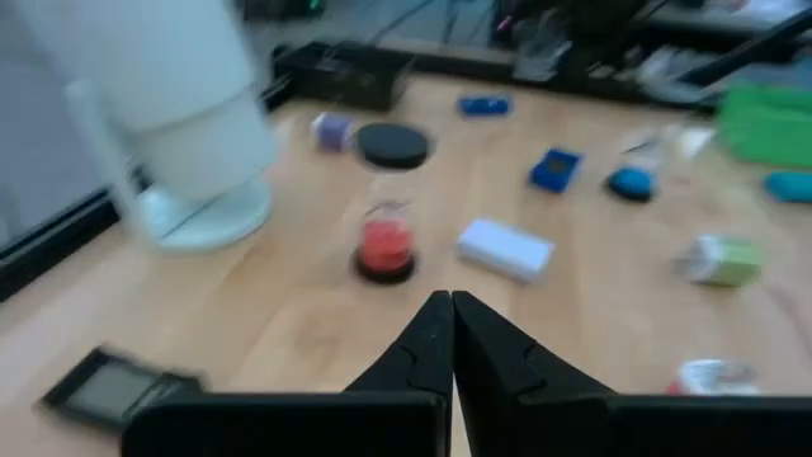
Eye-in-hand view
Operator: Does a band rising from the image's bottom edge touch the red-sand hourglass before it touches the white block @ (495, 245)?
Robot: No.
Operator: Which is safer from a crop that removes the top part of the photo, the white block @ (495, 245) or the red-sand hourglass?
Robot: The white block.
